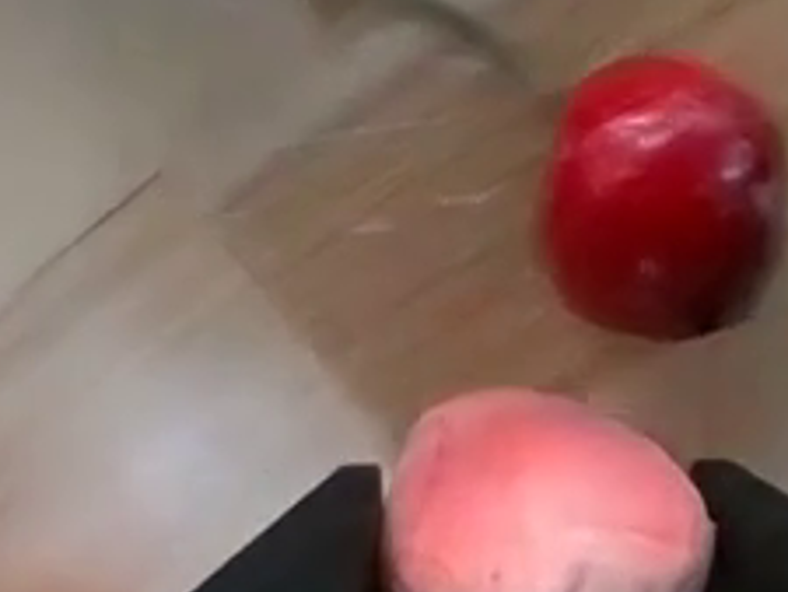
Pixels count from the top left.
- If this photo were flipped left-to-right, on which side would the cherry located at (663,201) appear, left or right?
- Left.
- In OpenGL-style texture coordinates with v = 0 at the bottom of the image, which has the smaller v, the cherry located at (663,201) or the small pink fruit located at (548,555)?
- The small pink fruit.
